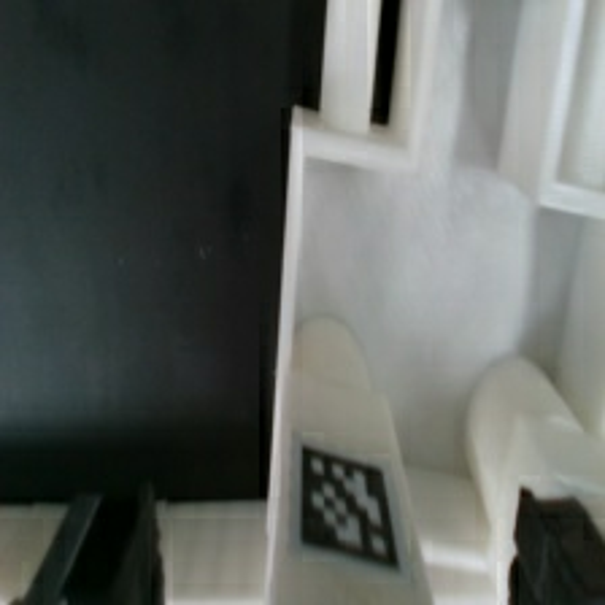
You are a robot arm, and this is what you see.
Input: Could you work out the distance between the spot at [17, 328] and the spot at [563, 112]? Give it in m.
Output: Approx. 0.178 meters.
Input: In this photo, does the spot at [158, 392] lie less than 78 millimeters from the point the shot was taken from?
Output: No.
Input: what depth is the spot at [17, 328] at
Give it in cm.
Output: Approx. 15.3 centimeters.
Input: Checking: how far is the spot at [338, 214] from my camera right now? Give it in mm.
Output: Approx. 145 millimeters.
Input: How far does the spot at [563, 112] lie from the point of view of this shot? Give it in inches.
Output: Approx. 4.4 inches.
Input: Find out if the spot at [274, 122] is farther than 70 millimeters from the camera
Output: Yes.
